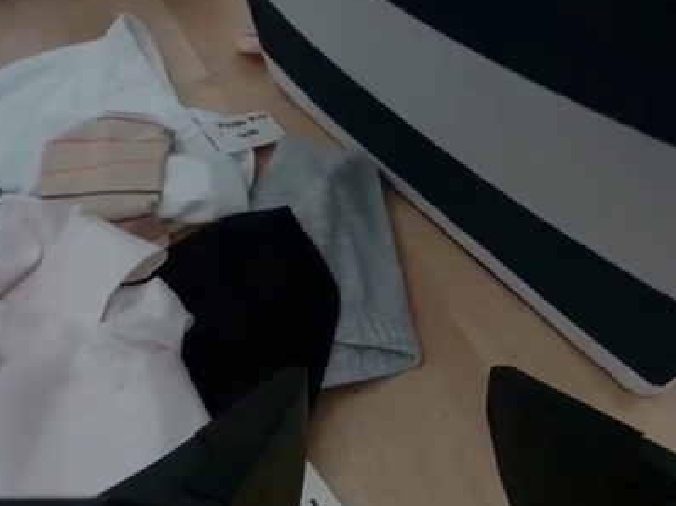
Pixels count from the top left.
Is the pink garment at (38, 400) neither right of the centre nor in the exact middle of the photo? Yes.
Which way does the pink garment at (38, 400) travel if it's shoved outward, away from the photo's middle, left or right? Left.
